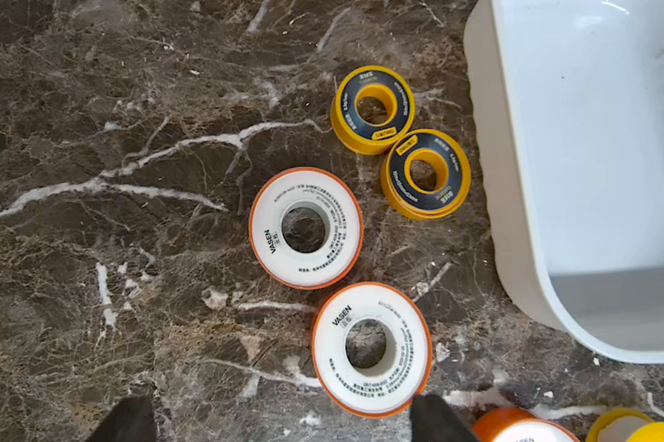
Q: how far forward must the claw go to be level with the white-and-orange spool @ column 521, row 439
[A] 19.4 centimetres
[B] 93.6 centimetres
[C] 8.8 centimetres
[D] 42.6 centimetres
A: [C] 8.8 centimetres
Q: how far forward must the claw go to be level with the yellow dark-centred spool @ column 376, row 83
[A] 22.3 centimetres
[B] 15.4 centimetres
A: [A] 22.3 centimetres
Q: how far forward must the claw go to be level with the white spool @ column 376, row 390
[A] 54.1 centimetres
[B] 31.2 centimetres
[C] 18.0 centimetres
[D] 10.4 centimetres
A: [D] 10.4 centimetres
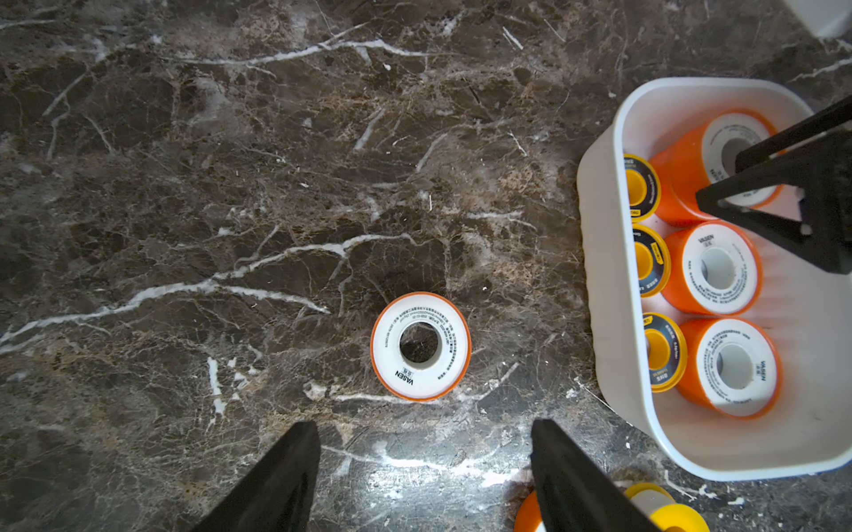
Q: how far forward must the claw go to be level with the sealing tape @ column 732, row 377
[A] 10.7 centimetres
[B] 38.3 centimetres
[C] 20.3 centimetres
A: [A] 10.7 centimetres
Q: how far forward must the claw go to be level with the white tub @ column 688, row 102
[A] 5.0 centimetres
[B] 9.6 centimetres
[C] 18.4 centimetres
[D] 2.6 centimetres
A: [C] 18.4 centimetres
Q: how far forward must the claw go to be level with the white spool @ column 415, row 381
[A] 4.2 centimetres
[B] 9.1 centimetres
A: [B] 9.1 centimetres
